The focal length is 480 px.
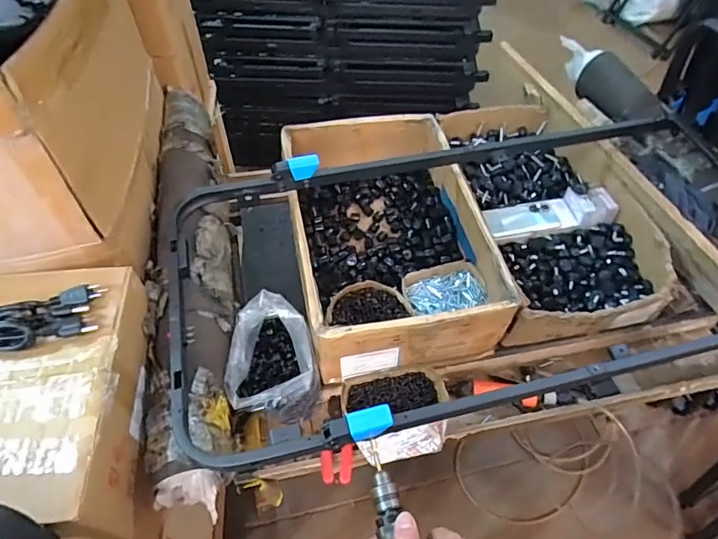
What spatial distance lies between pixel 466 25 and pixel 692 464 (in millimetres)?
1599

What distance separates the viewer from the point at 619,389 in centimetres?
91.8

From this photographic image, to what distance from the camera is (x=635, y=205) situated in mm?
994

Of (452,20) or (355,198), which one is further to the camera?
(452,20)

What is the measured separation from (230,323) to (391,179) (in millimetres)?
563

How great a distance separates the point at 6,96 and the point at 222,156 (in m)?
1.071

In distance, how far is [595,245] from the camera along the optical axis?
1.020 metres

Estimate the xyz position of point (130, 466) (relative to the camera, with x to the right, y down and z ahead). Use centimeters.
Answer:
(-30.3, 26.2, 64.8)

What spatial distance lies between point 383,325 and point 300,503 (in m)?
0.874

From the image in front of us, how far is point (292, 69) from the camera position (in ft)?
5.630

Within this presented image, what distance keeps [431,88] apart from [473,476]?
51.91 inches

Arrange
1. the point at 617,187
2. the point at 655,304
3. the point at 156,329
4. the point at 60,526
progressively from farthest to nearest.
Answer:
the point at 617,187
the point at 655,304
the point at 156,329
the point at 60,526

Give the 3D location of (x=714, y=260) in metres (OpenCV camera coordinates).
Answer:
(0.645, -0.016, 0.863)

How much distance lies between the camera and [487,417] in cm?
88.5

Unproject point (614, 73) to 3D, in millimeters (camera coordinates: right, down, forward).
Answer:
(647, -494, 1209)

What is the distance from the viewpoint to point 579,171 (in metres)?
1.143

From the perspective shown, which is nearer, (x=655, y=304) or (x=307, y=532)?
(x=655, y=304)

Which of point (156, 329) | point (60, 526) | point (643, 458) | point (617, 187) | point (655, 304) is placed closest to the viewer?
point (60, 526)

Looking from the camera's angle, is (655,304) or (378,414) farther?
(655,304)

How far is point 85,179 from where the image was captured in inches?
25.92

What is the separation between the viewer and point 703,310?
101.3cm

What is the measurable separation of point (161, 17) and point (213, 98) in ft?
1.430

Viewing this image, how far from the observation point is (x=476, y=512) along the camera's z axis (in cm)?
130.4
